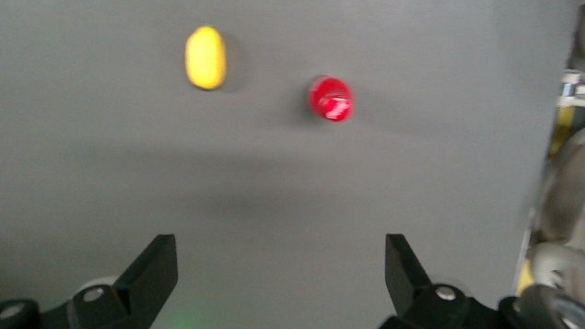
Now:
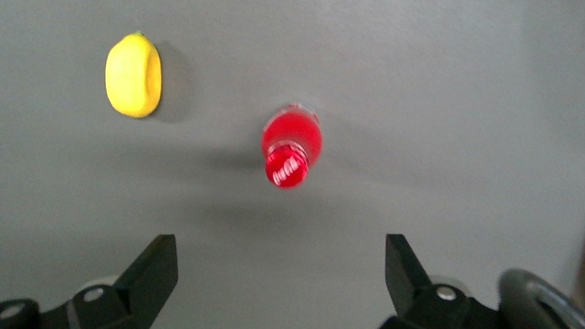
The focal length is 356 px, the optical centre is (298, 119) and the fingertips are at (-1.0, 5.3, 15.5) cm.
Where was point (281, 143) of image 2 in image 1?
[329, 95]
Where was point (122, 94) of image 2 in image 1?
[199, 71]
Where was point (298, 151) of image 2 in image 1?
[342, 98]
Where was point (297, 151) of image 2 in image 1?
[341, 100]
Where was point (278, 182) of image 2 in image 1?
[331, 117]
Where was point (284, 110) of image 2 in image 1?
[319, 78]
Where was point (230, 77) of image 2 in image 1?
[276, 57]
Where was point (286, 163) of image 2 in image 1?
[335, 106]
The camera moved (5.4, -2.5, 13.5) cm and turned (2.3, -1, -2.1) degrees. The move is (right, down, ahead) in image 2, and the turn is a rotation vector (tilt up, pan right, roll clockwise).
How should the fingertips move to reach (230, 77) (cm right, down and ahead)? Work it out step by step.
Match in image 1: (276, 57)
Lens distortion: small
Without the rotation = (276, 57) rotated by (-2.3, 1, 2.1) degrees = (284, 71)
Parallax in x = 284 − 230 = 54 px
Pixels from centre = 284 − 298 = -14 px
Depth = (focal length × move right − pixels from centre × move ahead) ÷ parallax = (356 × 5.4 − (-14) × 13.5) ÷ 54 = (1922.4 − (-189)) ÷ 54 = 2111.4 ÷ 54 = 39.1 cm
Right of the camera = (x − centre x) × depth ÷ focal length = (230 − 298) × 39.1 ÷ 356 = -7.5 cm
Down from the camera = (y − centre y) × depth ÷ focal length = (77 − 119) × 39.1 ÷ 356 = -4.6 cm
From the fingertips = (right, down, depth) − fingertips = (-7.5, -4.6, 39.1) − (-1.0, 5.3, 15.5) = (-6.5, -9.9, 23.6) cm
Would closing now pinch that exact spot? no
